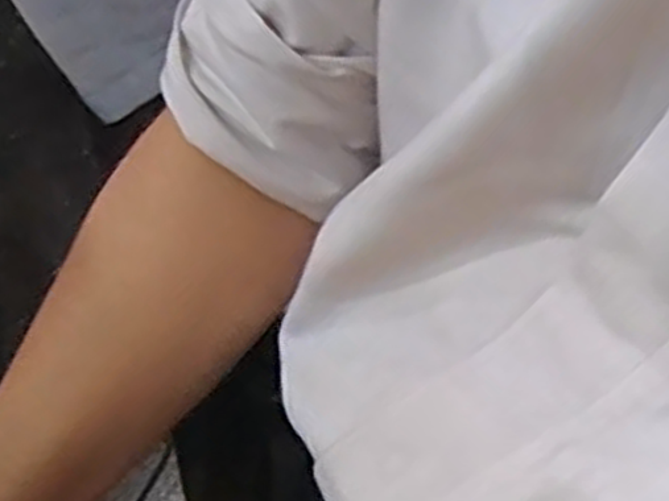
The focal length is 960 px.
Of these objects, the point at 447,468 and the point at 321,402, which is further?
the point at 321,402

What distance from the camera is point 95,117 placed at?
716mm

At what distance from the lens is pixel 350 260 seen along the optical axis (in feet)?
1.016

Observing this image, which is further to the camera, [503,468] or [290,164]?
[290,164]

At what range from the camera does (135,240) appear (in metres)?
0.348

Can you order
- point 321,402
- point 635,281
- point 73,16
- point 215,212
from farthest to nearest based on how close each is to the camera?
point 73,16, point 215,212, point 321,402, point 635,281

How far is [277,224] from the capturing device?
1.199 feet

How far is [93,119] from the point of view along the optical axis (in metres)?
0.709

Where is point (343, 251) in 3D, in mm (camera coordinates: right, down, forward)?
(2, 0, 309)

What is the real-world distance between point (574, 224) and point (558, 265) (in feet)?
0.038

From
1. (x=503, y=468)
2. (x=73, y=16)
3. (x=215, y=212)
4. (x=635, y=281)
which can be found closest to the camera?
(x=635, y=281)

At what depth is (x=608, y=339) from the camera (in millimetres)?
251

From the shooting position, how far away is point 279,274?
369 millimetres

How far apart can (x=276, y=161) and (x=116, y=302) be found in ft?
0.263

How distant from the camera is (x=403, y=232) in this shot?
0.938ft

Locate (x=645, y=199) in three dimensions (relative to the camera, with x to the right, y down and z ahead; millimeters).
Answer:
(68, -11, 224)

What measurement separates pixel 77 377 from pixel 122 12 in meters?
0.403

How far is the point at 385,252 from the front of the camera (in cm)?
29.8

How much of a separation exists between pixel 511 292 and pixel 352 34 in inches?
4.13

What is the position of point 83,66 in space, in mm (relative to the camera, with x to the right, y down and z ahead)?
(-184, -135, 692)

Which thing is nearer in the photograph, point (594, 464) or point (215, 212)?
point (594, 464)

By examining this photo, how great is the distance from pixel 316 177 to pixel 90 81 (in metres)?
0.385

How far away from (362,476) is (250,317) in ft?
0.318
